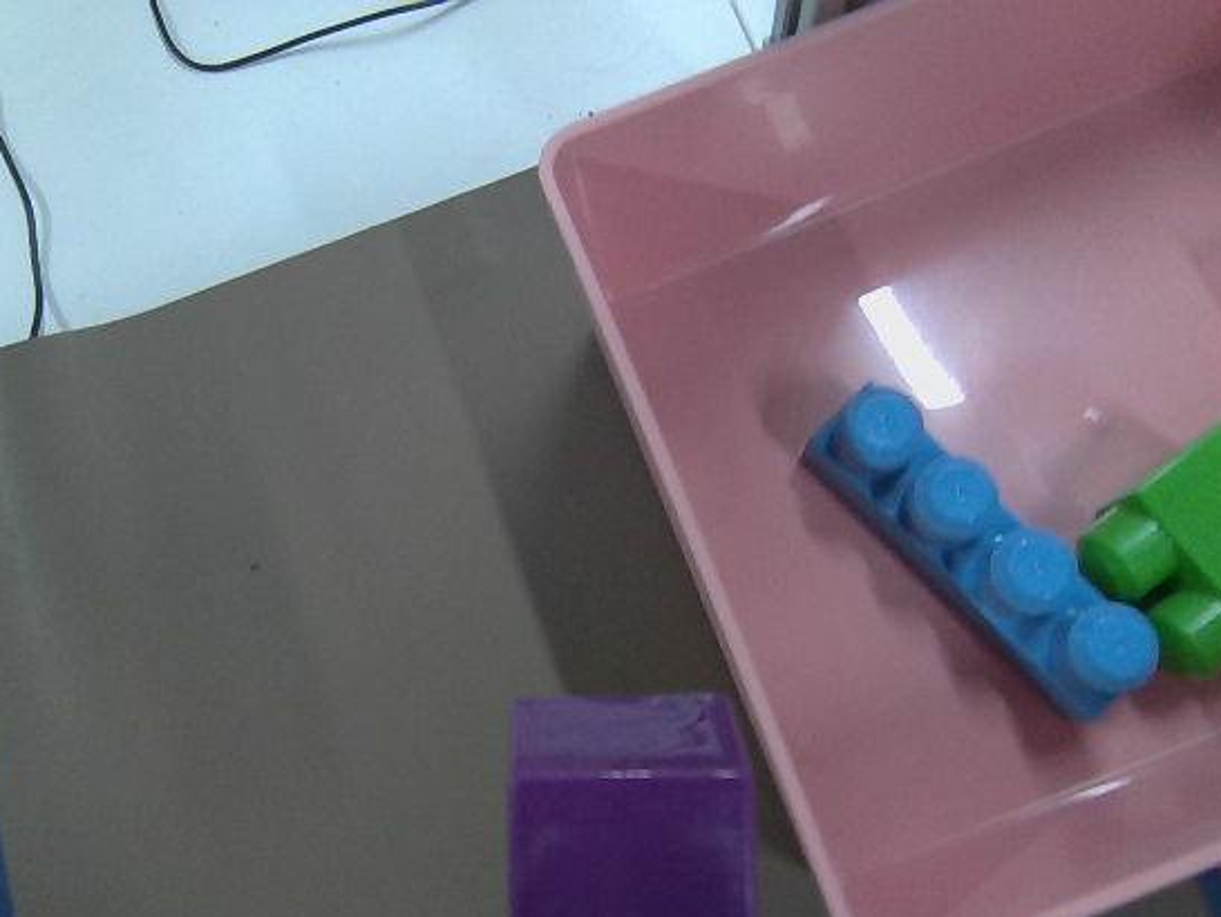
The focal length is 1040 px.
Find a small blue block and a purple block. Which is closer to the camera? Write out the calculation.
Small blue block: at (929, 502), depth ≈ 33.6 cm
Purple block: at (631, 792), depth ≈ 11.9 cm
Compare the depths: 11.9 < 33.6
Closer to the camera: purple block
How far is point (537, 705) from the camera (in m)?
0.14
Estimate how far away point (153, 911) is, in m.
0.37
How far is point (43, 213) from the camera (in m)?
0.57
